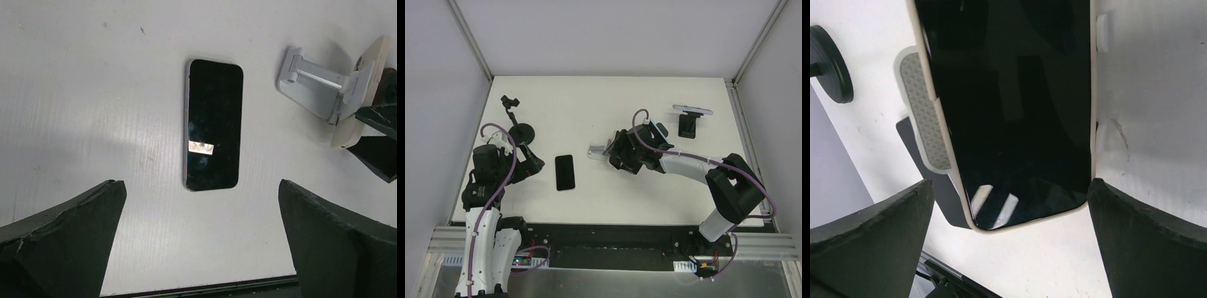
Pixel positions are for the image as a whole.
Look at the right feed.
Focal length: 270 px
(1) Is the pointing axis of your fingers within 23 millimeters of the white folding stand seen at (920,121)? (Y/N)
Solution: N
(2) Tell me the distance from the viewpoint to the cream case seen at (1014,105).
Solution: 123 millimeters
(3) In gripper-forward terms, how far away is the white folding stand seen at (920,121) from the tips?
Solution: 11 millimeters
